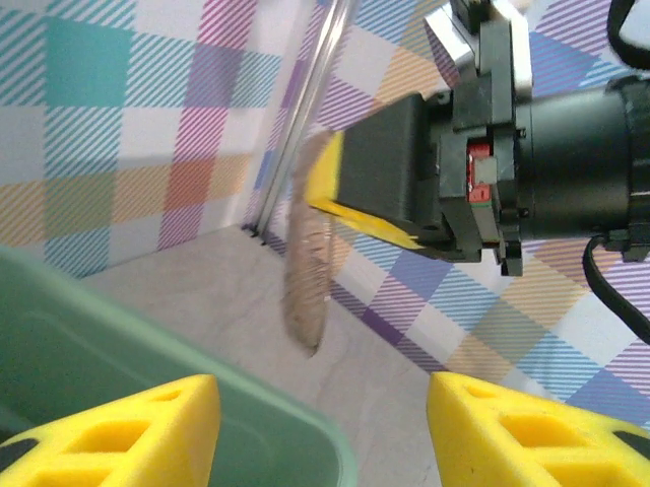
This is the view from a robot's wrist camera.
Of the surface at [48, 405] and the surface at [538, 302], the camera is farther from the surface at [538, 302].
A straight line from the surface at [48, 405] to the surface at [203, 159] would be 0.400m long.
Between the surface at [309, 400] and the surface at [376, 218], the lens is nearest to the surface at [376, 218].
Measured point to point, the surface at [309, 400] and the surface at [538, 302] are 0.386m apart.
